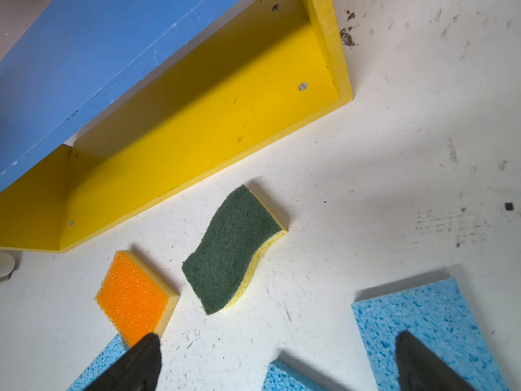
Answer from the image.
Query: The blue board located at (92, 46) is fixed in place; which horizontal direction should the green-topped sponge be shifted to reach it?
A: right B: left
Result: B
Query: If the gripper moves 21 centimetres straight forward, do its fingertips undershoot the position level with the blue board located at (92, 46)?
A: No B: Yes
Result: A
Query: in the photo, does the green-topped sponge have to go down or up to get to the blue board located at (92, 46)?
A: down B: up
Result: B
